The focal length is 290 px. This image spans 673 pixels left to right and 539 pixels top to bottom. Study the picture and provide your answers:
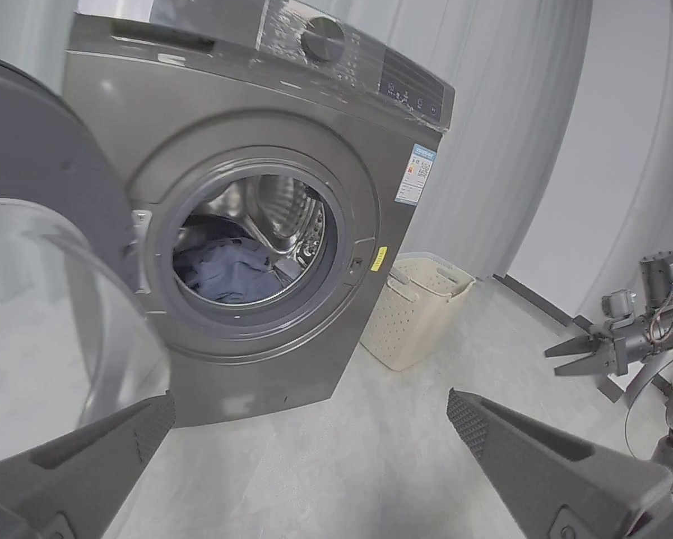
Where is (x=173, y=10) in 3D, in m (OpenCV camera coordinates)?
(-0.168, -0.278, 0.211)

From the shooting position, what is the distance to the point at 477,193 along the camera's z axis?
162.0 centimetres

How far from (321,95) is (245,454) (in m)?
0.741

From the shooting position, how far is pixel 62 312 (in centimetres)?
17.5

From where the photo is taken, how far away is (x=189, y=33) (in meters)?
0.232

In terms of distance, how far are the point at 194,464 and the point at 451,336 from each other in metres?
1.232

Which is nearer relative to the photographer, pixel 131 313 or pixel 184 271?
pixel 131 313

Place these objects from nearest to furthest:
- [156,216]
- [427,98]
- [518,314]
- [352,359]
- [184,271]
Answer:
[156,216]
[427,98]
[184,271]
[352,359]
[518,314]

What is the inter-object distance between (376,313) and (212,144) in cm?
83.4

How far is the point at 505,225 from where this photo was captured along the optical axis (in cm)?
202.5

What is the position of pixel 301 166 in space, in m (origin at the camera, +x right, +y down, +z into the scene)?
(-0.050, -0.151, 0.407)

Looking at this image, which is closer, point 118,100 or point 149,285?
point 118,100

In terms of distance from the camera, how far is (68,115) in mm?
139

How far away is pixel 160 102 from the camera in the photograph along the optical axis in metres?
0.265

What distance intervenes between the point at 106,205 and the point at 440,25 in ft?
4.374

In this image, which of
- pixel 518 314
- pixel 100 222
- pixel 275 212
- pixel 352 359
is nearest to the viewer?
pixel 100 222

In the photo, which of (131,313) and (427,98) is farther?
(427,98)

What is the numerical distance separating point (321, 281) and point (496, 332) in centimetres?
144.0

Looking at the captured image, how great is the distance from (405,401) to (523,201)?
1.867 metres

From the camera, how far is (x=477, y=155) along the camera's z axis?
144.4cm

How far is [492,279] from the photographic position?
2494 mm

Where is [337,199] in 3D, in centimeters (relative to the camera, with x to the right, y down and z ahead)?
(0.3, -11.5, 47.3)

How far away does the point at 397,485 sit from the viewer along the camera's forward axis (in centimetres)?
64.0
